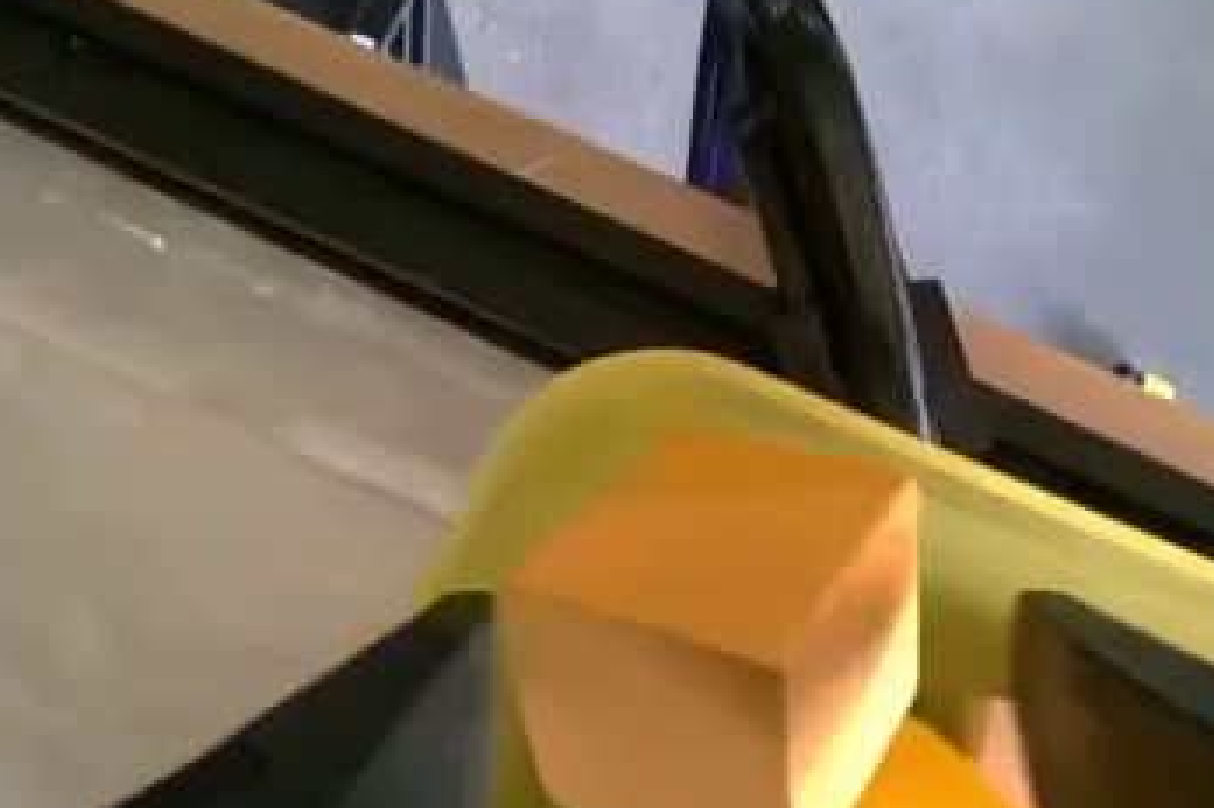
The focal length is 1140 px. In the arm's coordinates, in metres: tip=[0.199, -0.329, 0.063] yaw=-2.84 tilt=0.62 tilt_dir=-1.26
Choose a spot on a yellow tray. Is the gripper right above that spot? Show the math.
Yellow tray: pixel (1012, 540)
Spot straight below the gripper: (744, 660)
Gap right in the image ~ 0.028 m
Gap up in the image ~ 0.012 m
Image right, in the arm's axes = (cos(yaw), sin(yaw)) = (cos(-2.84), sin(-2.84)) = (-0.955, -0.297)
Image up, in the arm's axes = (-sin(yaw), cos(yaw)) = (0.297, -0.955)
Move = gap right * image right + gap up * image up = 0.028 * (-0.955, -0.297) + 0.012 * (0.297, -0.955) = (-0.023, -0.020) m
Target = tip + move = (0.199, -0.329) + (-0.023, -0.020) = (0.176, -0.349) m
Distance to move = sqrt((-0.023)**2 + (-0.020)**2) = 0.030 m
Lined up (within 0.02 m)? 0.030 >= 0.02, so no
